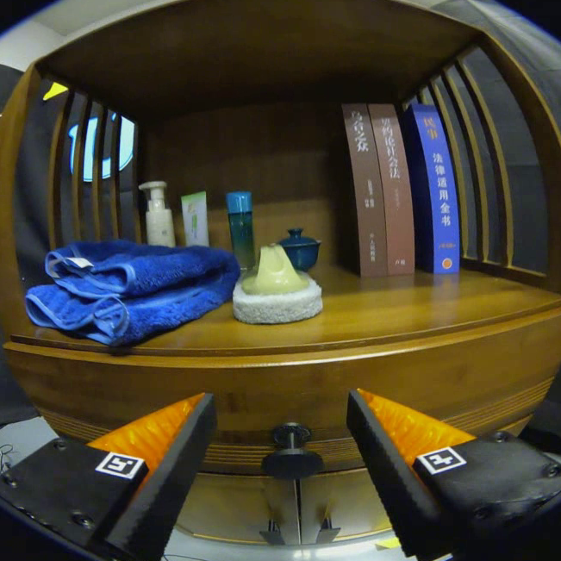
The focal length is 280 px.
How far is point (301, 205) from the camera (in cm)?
49.2
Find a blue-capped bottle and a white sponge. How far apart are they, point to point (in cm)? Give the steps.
Blue-capped bottle: pixel (241, 228), depth ≈ 41.6 cm
White sponge: pixel (295, 306), depth ≈ 21.4 cm
Difference across the image ≈ 13.3 cm
Depth difference = 41.6 - 21.4 = 20.2 cm
Total distance = √(difference across the image² + depth difference²) = √(13.3² + 20.2²) = 24.2 cm
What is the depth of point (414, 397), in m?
0.157
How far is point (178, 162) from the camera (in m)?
0.477
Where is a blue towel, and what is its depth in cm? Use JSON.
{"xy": [130, 290], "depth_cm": 19.2}
